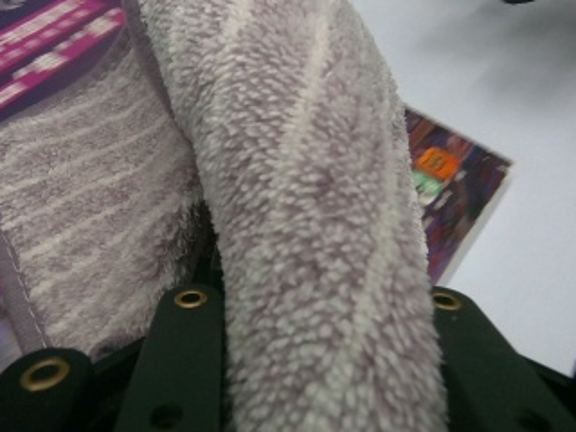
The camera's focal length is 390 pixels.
Q1. Please tell me the depth of the striped cloth at 306,180 as seen from the camera.
Options: 4.3 centimetres | 7.0 centimetres
A1. 7.0 centimetres

Q2. what's the real distance pixel 261,53 to the striped cloth at 306,180
Options: 1.4 centimetres | 3.4 centimetres | 2.2 centimetres
A2. 3.4 centimetres

Q3. What's the distance to pixel 537,152 from the camera position?
Options: 17.3 centimetres | 26.9 centimetres
A3. 17.3 centimetres

